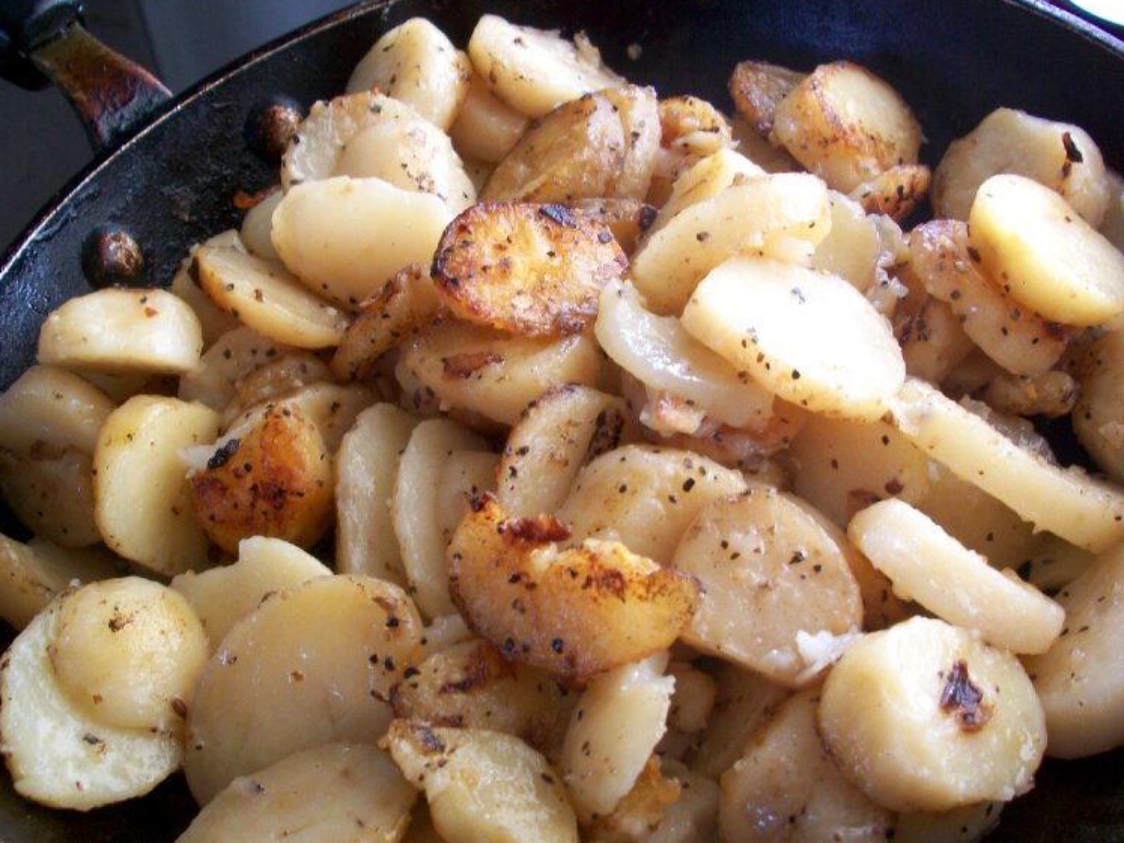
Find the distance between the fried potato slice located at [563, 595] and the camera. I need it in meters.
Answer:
0.371 meters.
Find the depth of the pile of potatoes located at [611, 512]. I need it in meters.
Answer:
0.394 meters.
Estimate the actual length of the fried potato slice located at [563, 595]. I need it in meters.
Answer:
0.046 meters.
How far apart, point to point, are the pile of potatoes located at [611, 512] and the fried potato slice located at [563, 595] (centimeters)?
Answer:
2.9 centimeters.
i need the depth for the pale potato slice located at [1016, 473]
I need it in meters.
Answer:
0.392 meters.
